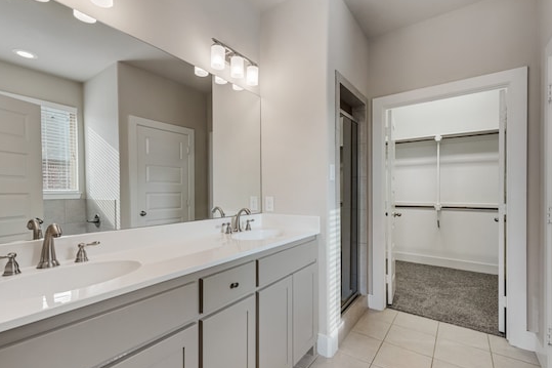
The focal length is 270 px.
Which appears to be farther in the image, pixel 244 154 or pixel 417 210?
pixel 417 210

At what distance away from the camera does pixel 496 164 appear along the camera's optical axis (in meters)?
3.70

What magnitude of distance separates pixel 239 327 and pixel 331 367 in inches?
38.0

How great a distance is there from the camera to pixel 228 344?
3.98ft

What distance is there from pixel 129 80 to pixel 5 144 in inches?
26.1

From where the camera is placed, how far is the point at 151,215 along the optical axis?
155 cm

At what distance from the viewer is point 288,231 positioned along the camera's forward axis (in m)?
2.06

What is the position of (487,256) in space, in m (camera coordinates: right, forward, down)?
(2.86, 3.75, 0.99)

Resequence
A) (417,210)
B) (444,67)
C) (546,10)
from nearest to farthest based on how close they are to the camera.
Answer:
(546,10), (444,67), (417,210)

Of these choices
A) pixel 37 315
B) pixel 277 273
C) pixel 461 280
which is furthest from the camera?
pixel 461 280

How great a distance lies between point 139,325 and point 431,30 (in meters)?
3.07

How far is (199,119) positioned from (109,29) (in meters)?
0.69

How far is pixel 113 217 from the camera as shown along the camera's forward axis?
1.37 meters

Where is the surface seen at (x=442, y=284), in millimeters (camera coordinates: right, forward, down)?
(2036, 3362, 1235)

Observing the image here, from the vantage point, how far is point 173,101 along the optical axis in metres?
1.73

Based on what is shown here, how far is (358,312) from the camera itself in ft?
8.23

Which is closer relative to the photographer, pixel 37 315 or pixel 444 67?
pixel 37 315

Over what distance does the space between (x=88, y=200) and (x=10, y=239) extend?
1.06 feet

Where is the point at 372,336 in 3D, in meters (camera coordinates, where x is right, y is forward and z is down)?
(0.78, 2.22, 1.25)

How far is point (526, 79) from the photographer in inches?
81.6

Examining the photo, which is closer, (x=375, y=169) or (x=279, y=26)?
(x=279, y=26)

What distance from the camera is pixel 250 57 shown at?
2.25 m

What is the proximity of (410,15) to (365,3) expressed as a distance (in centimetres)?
48
